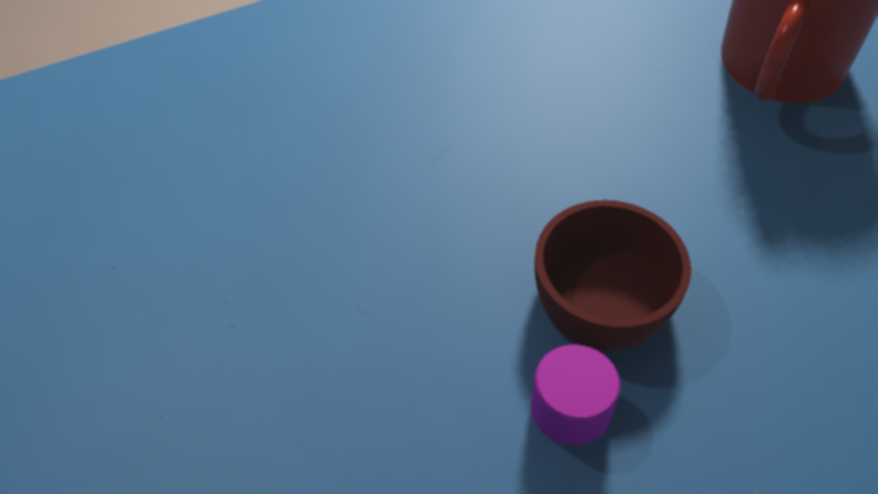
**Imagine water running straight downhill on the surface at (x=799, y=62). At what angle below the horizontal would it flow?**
88°

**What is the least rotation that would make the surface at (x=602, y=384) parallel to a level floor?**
0°

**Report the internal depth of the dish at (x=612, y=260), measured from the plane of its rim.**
2.6 centimeters

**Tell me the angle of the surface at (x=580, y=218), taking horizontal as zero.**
85°

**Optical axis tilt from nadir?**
36°

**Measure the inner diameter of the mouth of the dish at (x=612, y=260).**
6.5 centimeters

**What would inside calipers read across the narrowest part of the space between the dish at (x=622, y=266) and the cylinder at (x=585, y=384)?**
1.0 centimeters

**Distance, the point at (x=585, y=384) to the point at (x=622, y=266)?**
8.5 centimeters

